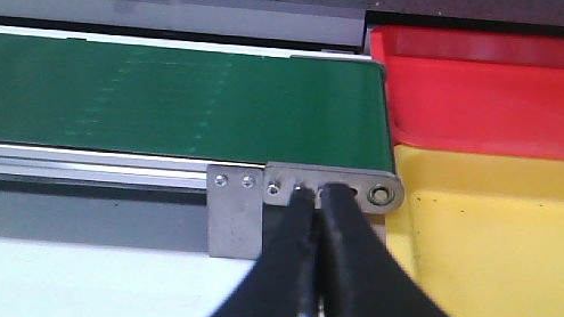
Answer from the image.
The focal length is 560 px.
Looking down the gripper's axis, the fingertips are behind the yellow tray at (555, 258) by 20.1 cm.
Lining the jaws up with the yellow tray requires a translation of 14.7 cm to the right and 16.4 cm down.
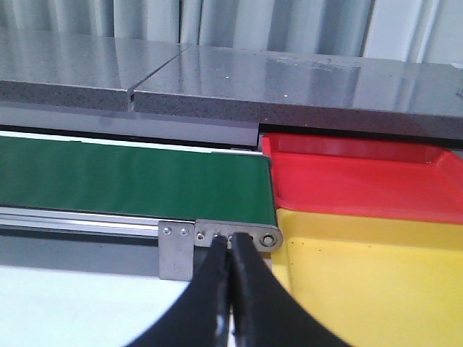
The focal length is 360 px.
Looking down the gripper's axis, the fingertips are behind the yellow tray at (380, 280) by 20.2 cm.
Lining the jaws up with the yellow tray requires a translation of 14.8 cm to the right and 16.5 cm down.
